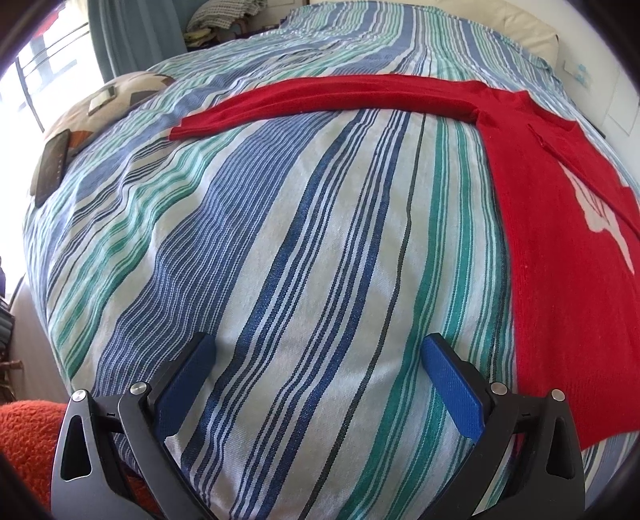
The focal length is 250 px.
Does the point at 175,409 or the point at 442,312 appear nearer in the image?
the point at 175,409

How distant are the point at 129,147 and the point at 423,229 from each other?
0.309 m

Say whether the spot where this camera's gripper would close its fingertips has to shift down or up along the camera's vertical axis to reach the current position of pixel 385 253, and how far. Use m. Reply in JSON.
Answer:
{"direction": "up", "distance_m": 0.041}

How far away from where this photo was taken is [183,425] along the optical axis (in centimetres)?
7.5

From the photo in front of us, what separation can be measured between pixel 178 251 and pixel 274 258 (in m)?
0.054

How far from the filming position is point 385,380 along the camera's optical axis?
0.276ft

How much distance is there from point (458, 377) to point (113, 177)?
11.66 inches

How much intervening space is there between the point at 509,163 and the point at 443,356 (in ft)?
0.591

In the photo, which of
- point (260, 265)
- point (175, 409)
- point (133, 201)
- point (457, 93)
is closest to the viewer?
point (175, 409)

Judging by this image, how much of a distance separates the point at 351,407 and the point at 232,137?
203 mm

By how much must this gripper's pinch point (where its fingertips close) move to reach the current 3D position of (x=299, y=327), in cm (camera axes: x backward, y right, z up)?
(3.5, -0.7, 1.1)

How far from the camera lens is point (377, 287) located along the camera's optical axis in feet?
0.339

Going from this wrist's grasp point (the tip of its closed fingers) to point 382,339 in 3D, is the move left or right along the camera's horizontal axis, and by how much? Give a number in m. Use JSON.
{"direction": "right", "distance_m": 0.026}

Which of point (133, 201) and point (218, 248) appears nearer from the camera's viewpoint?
point (218, 248)

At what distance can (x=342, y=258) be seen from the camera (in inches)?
4.38

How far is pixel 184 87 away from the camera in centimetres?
29.1

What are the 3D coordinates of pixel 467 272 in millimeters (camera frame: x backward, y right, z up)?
(-105, 74, -3)

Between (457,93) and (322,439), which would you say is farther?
(457,93)

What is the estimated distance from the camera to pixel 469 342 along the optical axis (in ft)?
0.291

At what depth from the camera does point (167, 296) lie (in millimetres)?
103

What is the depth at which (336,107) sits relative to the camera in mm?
187

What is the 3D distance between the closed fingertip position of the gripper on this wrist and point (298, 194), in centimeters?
7.5

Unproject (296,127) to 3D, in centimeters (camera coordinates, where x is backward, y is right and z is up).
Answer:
(-17.4, -1.6, 11.1)

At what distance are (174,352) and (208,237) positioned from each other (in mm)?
61

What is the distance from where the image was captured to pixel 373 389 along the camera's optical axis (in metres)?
0.083

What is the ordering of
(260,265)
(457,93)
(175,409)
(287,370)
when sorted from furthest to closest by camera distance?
(457,93), (260,265), (287,370), (175,409)

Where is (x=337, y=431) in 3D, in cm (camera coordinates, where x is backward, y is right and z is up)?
(-7.6, 0.8, -6.0)
